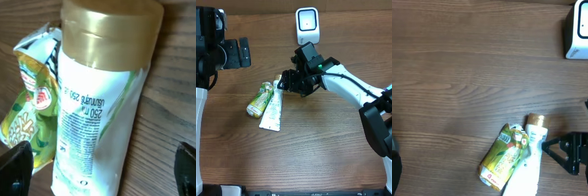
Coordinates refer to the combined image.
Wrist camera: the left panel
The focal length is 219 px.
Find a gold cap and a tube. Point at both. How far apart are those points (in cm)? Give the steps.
Gold cap: pixel (111, 23), depth ≈ 9.2 cm
Tube: pixel (98, 108), depth ≈ 10.9 cm
Offset in the image plane ≈ 3.9 cm
Depth offset = 10.9 − 9.2 = 1.7 cm
Straight-line distance = √(offset in the image plane² + depth offset²) = √(3.9² + 1.7²) = 4.3 cm
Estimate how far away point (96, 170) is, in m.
0.14
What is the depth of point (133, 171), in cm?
16.4
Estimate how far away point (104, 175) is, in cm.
14.0
